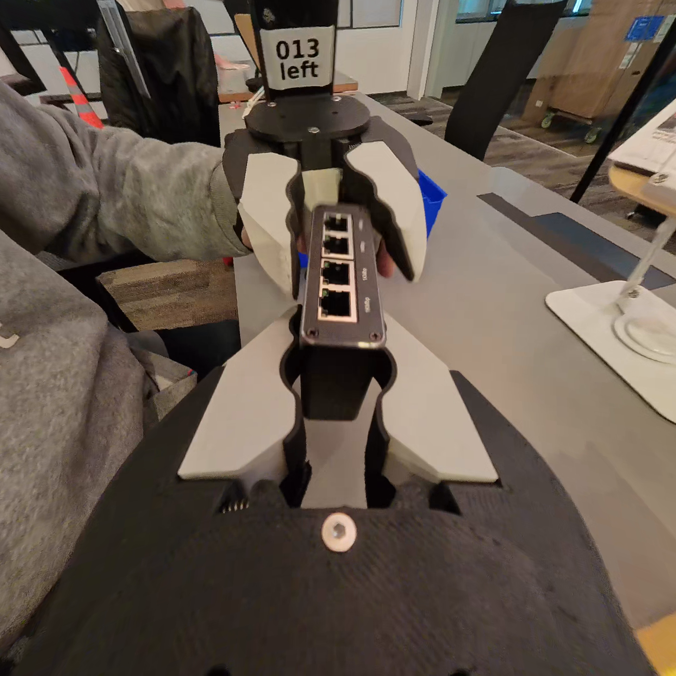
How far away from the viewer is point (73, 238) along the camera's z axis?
31.2cm

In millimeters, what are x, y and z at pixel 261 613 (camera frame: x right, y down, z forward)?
(-11, 40, 41)

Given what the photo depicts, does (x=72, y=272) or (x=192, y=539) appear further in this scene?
(x=72, y=272)

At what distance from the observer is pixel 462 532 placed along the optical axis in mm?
50

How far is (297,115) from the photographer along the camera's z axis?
16.6cm

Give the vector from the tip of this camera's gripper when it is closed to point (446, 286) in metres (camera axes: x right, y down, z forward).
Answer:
(0.178, -0.069, 0.313)

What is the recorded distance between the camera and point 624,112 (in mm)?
1327

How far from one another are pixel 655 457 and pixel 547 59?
469.1cm

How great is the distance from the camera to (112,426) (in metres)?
0.23

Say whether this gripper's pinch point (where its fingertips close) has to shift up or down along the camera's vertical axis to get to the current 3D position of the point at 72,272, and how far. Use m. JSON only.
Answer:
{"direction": "up", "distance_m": 0.077}

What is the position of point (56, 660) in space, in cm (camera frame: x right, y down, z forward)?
(-3.9, 4.5, 4.0)

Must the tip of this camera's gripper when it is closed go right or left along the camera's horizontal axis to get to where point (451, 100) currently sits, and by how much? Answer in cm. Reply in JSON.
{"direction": "right", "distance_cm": 172.0}

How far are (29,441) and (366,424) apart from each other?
26.4cm

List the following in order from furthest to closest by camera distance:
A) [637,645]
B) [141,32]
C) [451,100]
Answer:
[451,100] → [141,32] → [637,645]

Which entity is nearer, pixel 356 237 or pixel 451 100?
pixel 356 237

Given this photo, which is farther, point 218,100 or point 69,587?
point 218,100

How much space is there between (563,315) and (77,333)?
566 millimetres

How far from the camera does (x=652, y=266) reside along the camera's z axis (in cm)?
48.8

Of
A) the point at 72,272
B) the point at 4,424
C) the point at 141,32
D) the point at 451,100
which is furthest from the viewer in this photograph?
the point at 451,100

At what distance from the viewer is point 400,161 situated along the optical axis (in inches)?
5.81

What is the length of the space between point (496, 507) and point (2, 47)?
2.593ft

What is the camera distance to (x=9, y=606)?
15.0 cm

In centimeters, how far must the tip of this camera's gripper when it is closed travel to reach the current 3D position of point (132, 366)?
24.3

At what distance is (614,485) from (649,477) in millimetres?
38

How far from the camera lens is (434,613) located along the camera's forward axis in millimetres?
41

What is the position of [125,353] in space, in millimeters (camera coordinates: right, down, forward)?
(-209, 15, 279)

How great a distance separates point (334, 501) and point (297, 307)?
217mm
